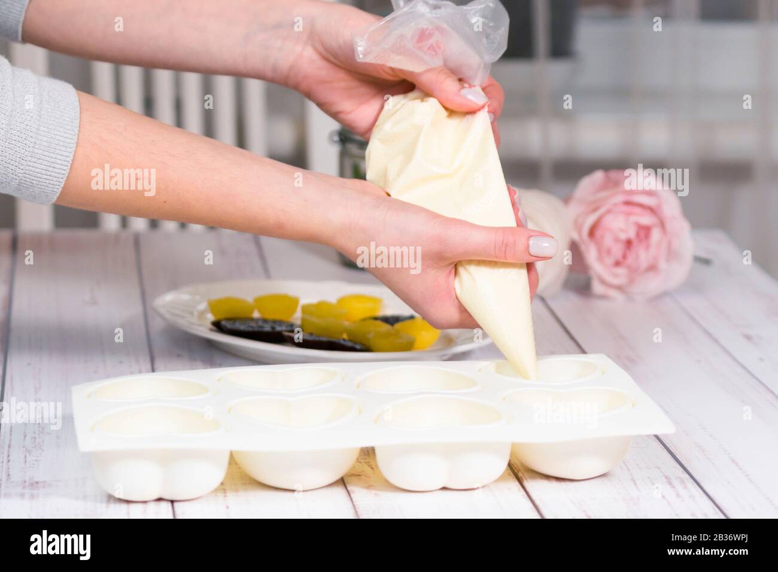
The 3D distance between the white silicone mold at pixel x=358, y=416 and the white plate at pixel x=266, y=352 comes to 17.2 cm.
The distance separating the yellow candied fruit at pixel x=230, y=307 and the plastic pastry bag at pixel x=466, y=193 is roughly 20.1 cm.
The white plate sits 90.5 cm from the camera.
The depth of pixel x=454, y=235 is 82.5 cm.
